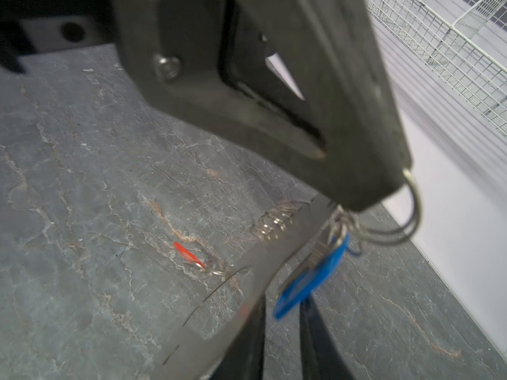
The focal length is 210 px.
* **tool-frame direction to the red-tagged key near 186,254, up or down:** down
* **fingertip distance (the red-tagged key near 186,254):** 22.2 centimeters
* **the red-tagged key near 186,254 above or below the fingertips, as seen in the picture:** above
